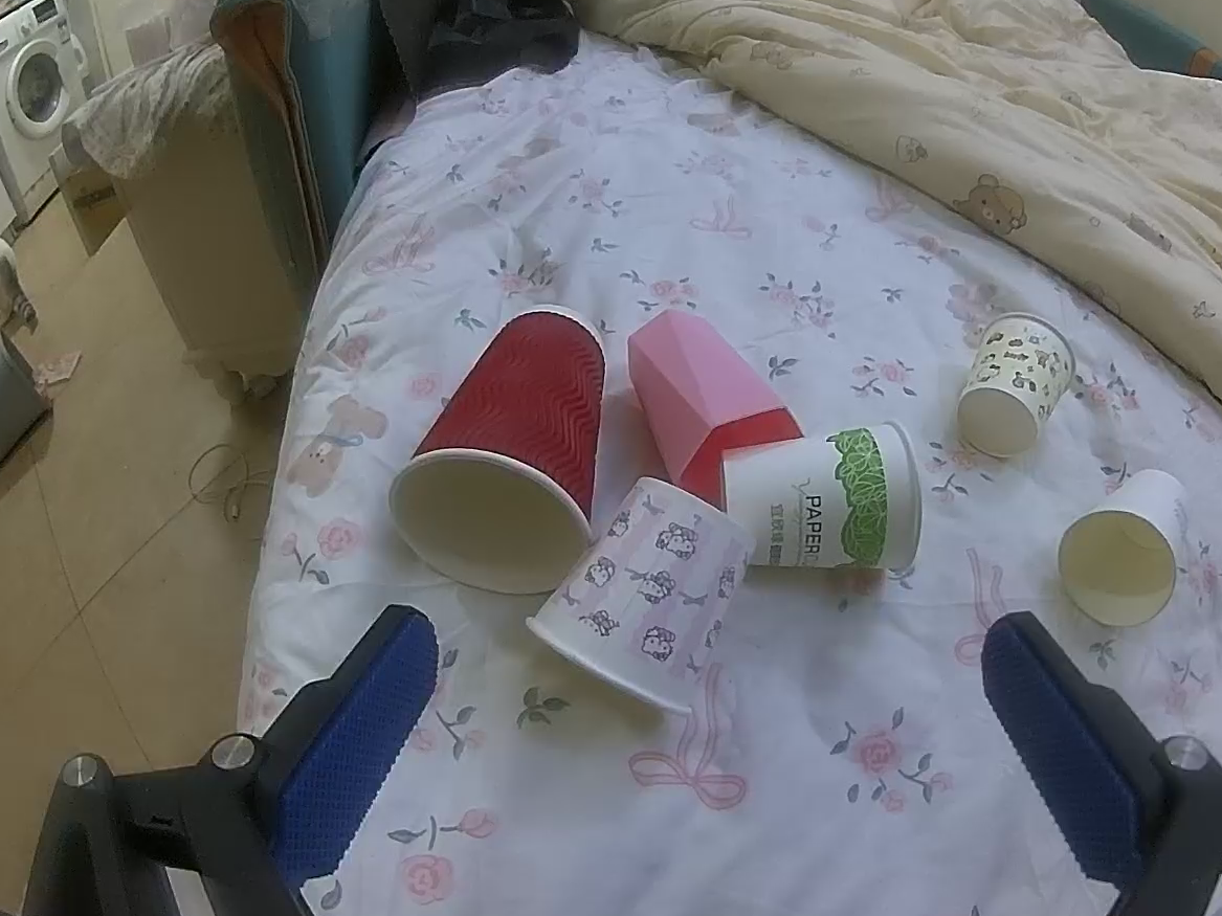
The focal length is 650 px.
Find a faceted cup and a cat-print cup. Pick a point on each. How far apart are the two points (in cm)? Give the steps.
Faceted cup: pixel (705, 408), depth ≈ 28.8 cm
Cat-print cup: pixel (642, 597), depth ≈ 21.4 cm
Difference in the image plane ≈ 7.0 cm
Depth difference = 28.8 − 21.4 = 7.4 cm
Straight-line distance = √(difference in the image plane² + depth difference²) = √(7.0² + 7.4²) = 10.2 cm
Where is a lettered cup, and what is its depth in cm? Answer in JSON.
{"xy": [830, 503], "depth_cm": 26.8}
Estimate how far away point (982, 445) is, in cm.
37.4
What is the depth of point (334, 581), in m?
0.245
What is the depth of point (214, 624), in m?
0.687
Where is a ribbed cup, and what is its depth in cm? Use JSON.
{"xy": [506, 471], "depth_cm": 23.0}
